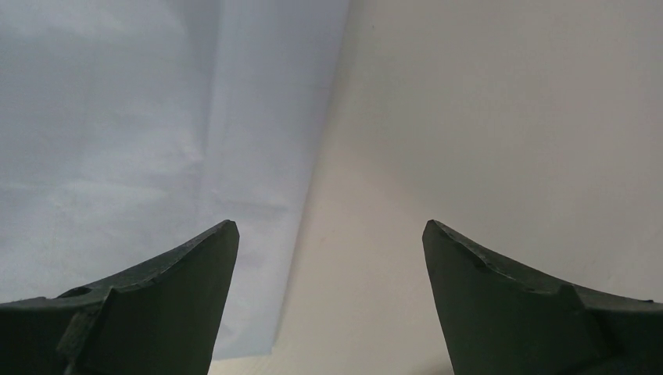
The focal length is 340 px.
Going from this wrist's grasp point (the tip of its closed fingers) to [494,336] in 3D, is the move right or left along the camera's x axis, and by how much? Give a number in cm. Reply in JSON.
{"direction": "right", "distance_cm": 4.2}

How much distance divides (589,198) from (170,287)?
1.423 ft

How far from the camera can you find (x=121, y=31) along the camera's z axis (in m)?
0.210

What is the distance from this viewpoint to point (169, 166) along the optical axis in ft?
0.762

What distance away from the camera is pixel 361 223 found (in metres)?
0.288

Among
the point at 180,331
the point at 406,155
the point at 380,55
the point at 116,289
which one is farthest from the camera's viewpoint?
the point at 406,155

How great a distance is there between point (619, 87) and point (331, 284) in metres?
0.369

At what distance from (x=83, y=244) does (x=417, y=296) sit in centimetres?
27.3

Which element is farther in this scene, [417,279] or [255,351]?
[417,279]

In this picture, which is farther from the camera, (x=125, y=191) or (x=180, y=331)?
(x=125, y=191)

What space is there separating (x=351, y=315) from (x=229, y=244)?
0.198 metres

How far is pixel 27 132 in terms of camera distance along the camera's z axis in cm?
20.4

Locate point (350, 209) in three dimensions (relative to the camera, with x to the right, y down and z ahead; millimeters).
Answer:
(14, 18, 282)

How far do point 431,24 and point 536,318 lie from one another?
10.50 inches

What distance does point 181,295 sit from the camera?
3.62 inches

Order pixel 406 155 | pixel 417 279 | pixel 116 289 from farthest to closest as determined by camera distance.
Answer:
pixel 417 279 > pixel 406 155 > pixel 116 289

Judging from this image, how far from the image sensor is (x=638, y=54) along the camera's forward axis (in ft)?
1.173

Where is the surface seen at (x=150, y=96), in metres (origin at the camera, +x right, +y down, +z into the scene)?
(-0.122, -0.060, 0.221)

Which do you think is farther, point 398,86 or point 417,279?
point 417,279

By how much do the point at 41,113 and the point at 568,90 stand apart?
1.441 feet

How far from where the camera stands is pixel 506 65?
1.007ft

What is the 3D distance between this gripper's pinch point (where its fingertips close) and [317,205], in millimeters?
123

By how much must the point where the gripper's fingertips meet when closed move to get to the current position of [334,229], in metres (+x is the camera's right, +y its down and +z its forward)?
(0.001, 0.018, 0.131)

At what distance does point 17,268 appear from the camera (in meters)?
0.214

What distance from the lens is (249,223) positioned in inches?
10.12

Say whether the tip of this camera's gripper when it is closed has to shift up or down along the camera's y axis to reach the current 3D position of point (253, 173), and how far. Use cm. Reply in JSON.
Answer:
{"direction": "up", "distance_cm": 2.7}

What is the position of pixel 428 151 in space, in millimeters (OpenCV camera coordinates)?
(82, -31, 296)
